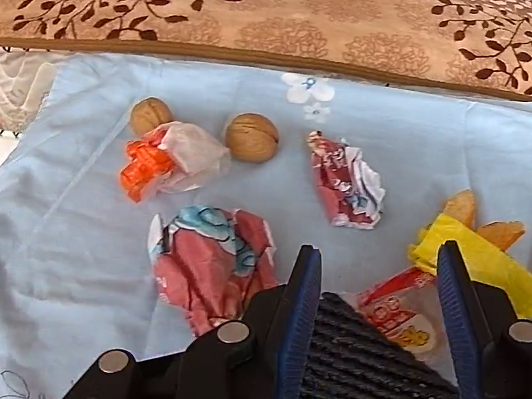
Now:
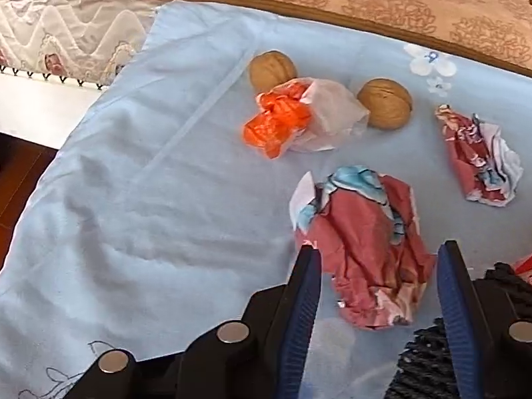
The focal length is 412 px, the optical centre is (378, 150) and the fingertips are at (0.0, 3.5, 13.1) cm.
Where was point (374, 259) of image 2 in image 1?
[212, 292]
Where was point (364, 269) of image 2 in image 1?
[205, 302]
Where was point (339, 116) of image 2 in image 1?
[197, 157]
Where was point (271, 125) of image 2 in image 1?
[138, 171]
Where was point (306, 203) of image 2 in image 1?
[155, 243]
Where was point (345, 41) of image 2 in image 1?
[226, 78]
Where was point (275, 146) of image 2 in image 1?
[135, 192]
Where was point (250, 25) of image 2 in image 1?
[138, 73]
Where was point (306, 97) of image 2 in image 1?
[163, 143]
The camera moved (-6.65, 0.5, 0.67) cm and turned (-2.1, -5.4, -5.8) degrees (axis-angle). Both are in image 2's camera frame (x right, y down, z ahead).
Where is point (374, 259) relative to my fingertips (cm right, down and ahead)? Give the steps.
Same point in image 1: (212, 292)
Lens distortion: too large to triangulate
Depth by eye ≈ 18.0 cm
Right of the camera = (x - centre x) × depth / focal length = (374 - 378) × 18.0 / 412 = -0.2 cm
Down from the camera = (y - centre y) × depth / focal length = (259 - 150) × 18.0 / 412 = 4.8 cm
Offset = (right, down, depth) - fingertips = (-0.2, 4.8, 18.0) - (0.0, 3.5, 13.1) = (-0.2, 1.3, 4.9) cm
Would the fingertips close on that exact spot? no
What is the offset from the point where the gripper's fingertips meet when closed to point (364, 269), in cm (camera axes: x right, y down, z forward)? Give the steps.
Same point in image 1: (205, 302)
Lens distortion: too large to triangulate
Depth by eye ≈ 17.9 cm
Right of the camera = (x - centre x) × depth / focal length = (364 - 378) × 17.9 / 412 = -0.6 cm
Down from the camera = (y - centre y) × depth / focal length = (269 - 150) × 17.9 / 412 = 5.2 cm
Offset = (right, down, depth) - fingertips = (-0.6, 5.2, 17.9) - (0.0, 3.5, 13.1) = (-0.6, 1.7, 4.8) cm
Would the fingertips close on that exact spot? no
